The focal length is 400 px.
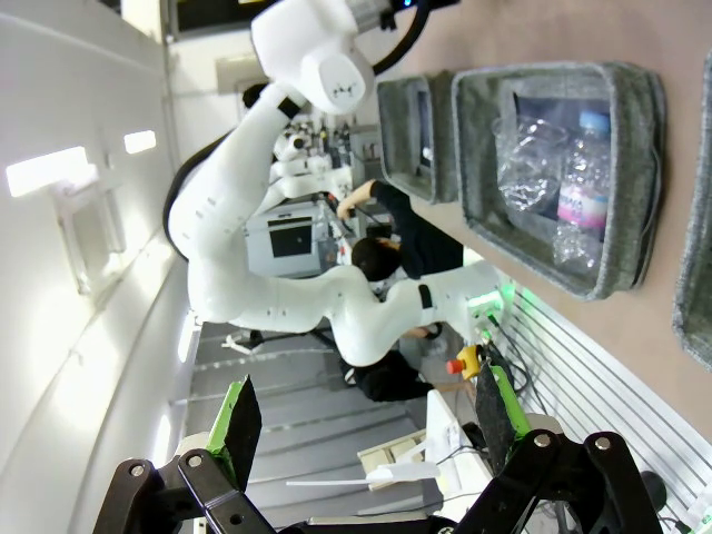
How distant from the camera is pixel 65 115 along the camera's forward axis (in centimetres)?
224.4

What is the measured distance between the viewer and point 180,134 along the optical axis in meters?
5.02

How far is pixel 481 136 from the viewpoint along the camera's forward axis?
0.53 m

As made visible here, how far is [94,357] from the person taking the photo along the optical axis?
7.368ft

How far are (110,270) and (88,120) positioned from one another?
1.25m

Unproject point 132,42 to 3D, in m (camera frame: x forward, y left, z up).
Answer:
(3.548, 2.485, 2.665)

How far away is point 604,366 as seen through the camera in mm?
594

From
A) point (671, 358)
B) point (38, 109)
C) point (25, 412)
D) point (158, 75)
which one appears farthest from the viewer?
point (158, 75)

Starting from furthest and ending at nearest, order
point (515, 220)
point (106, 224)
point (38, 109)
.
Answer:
point (106, 224)
point (38, 109)
point (515, 220)

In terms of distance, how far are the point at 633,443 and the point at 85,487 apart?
2.50 m

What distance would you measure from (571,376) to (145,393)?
3.12 m

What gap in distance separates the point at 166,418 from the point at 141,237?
66.46 inches

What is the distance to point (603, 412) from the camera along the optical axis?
60.1 cm

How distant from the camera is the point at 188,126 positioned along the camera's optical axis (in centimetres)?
501.4

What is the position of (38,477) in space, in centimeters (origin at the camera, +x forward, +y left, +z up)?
(136.7, 153.6, -96.7)

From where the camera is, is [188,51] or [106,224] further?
[188,51]

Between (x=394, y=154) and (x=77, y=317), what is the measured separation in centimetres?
230.5

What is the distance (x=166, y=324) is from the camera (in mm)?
3731

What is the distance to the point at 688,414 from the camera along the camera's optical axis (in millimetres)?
286

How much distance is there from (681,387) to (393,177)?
712 millimetres

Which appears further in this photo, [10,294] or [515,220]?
[10,294]

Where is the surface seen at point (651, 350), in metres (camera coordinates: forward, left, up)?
(0.340, -0.311, -0.075)
